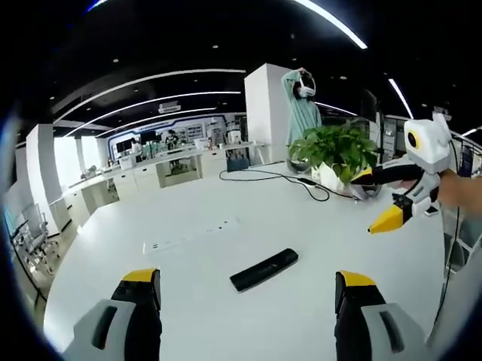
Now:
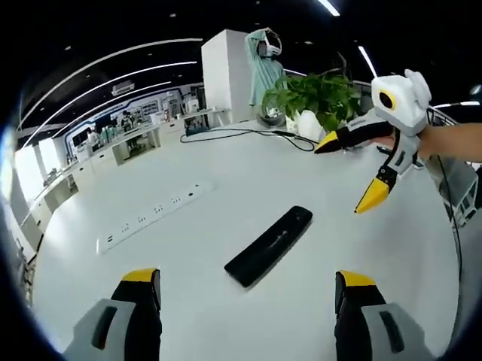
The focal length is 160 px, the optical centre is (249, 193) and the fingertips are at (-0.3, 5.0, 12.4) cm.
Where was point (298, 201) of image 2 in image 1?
[295, 244]
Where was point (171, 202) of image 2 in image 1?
[203, 231]
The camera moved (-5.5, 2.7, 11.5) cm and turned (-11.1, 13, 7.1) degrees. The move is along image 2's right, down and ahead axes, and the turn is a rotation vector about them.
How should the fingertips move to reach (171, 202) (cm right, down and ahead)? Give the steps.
Match in image 1: (203, 231)
Lens distortion: small
Corrected for the turn = (203, 231) rotated by (11.1, -13, -7.1) degrees = (166, 209)
Disparity in y = 209 - 202 = 7 px, too small to triangulate
Estimated depth: about 30.6 cm
Right of the camera: about -16.4 cm
Down from the camera: about 2.0 cm
Offset = (right, down, depth) - fingertips = (-16.4, 2.0, 30.6) - (-0.3, 5.0, 12.4) = (-16.1, -3.0, 18.2) cm
Would closing now pinch that exact spot? no
